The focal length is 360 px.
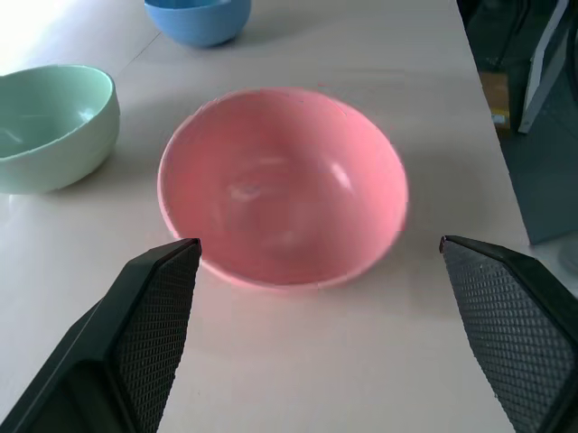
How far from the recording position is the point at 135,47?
0.435 metres

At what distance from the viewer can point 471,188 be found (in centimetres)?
25.0

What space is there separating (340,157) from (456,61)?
0.220 m

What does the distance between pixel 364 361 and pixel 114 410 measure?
14.8 cm

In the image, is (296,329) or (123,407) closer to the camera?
(123,407)

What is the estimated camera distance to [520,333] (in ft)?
0.220

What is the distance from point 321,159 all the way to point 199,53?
248 mm

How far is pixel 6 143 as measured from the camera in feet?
0.974

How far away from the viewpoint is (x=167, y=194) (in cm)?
19.6

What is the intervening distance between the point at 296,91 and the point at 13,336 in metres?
0.227

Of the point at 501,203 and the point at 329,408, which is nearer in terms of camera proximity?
the point at 329,408

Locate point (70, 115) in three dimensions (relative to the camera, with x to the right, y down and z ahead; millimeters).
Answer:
(-196, -92, 317)

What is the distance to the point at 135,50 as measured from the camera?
0.427m

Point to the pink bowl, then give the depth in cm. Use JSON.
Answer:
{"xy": [281, 185], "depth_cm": 25.6}

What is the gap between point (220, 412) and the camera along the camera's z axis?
0.564ft

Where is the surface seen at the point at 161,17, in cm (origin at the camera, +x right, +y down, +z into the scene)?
(-14.0, -22.0, 38.7)

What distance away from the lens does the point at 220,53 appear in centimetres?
40.3

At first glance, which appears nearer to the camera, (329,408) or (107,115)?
(329,408)
